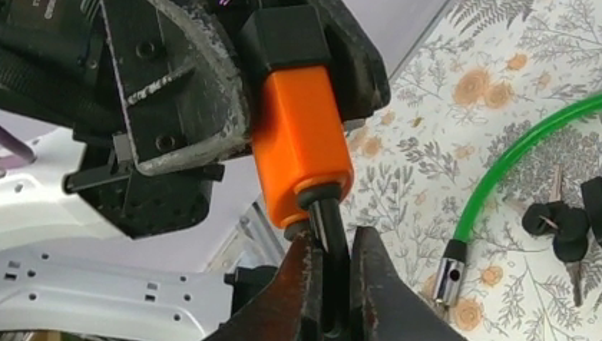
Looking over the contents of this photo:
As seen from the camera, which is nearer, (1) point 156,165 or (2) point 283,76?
(2) point 283,76

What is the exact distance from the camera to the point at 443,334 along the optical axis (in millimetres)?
83

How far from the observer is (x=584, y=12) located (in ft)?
1.860

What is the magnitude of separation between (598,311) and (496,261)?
0.335 feet

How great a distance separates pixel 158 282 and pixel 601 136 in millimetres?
384

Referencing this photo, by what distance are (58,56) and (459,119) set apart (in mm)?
448

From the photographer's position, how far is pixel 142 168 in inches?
7.47

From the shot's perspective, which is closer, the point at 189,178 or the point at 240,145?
the point at 240,145

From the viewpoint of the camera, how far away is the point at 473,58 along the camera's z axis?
66.0 centimetres

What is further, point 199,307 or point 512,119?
point 512,119

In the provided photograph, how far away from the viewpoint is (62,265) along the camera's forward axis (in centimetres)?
49.7

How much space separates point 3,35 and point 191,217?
0.428 ft

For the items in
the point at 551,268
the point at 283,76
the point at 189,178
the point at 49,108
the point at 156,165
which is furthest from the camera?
the point at 551,268

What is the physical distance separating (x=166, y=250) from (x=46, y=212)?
0.517 metres

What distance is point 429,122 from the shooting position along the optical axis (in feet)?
2.201

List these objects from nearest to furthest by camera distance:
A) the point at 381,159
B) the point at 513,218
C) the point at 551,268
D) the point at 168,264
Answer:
the point at 551,268, the point at 513,218, the point at 381,159, the point at 168,264

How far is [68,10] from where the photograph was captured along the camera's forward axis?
275 mm

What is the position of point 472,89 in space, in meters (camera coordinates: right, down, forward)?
(0.180, -0.085, 0.638)

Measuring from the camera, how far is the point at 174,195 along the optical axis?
0.330 meters

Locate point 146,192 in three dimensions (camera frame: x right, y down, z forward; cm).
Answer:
(-8.0, 1.2, 32.9)

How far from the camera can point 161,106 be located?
195 millimetres

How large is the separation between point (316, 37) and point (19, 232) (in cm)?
29.9

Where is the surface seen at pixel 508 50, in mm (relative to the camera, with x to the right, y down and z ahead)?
(213, -123, 623)
